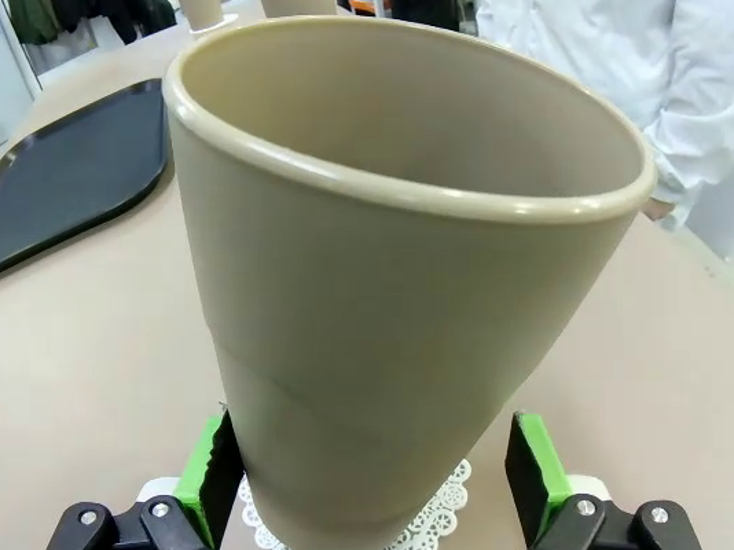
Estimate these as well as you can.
pixel (50, 272)/pixel (661, 147) farther from lens:
Pixel (661, 147)
distance between pixel (593, 22) and pixel (653, 146):
15.7 centimeters
further back: pixel (593, 22) or pixel (654, 509):
Pixel (593, 22)
pixel (90, 11) depth from viewpoint:
294.1 centimeters
pixel (458, 69) range from camera:
9.8 centimeters
depth of pixel (653, 146):
49.2 centimeters
